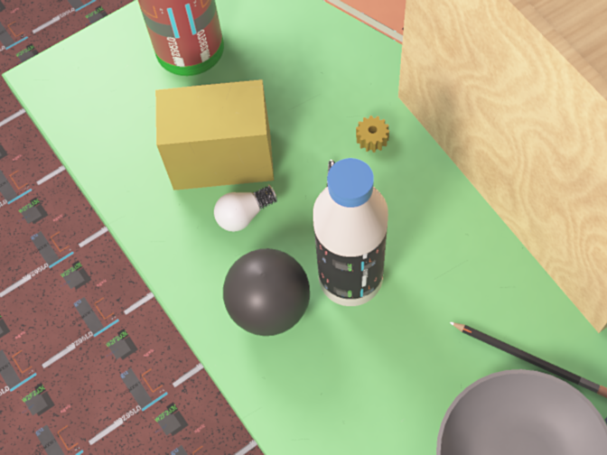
Which is more close to camera, the block seen at (214, 134) or the bottle seen at (350, 234)?
1: the block 2: the bottle
=> 2
Which is closer to the camera if you compare the ball seen at (266, 292) and pixel (401, 40)?
1: pixel (401, 40) 2: the ball seen at (266, 292)
=> 2
Depth estimate for pixel (487, 52), please.
1: 217.7 cm 2: 61.0 cm 3: 115.2 cm
=> 2
Pixel (342, 436) vs pixel (281, 164): is the first one nearer the camera?
1: Yes 2: No
=> 1
I want to know how far pixel (233, 272) is from the camera.
1: 66.4 cm 2: 112.7 cm 3: 191.3 cm 4: 39.1 cm
=> 1
